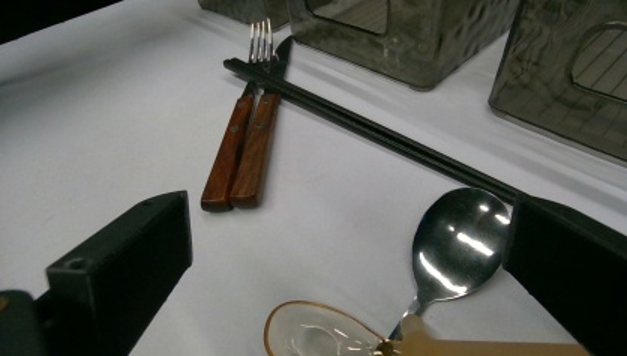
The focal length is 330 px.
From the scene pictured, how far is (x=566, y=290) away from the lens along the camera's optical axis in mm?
70

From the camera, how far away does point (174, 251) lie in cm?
7.9

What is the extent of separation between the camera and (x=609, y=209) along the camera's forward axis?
0.148 metres

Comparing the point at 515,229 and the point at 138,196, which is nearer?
the point at 515,229

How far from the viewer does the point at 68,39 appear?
0.407 m

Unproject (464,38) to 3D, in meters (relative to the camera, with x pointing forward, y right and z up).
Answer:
(0.220, 0.102, 0.095)

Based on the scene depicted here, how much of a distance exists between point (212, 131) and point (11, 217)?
13.6cm

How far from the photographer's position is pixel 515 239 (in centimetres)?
8.3

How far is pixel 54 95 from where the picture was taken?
311 millimetres

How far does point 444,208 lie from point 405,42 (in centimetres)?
12.0

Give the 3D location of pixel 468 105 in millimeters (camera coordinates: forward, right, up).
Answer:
(209, 100, 46)

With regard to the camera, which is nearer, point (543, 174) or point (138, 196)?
point (543, 174)

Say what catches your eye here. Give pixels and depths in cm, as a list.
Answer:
- knife [258,147]: 19.6 cm
- steel fork [239,140]: 20.5 cm
- polished steel spoon [452,245]: 13.7 cm

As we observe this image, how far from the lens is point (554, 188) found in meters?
0.160

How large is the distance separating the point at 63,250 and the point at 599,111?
28.8 cm

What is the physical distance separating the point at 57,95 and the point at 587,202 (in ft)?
1.365

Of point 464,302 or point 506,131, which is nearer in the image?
point 464,302

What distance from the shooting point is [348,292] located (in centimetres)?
14.1
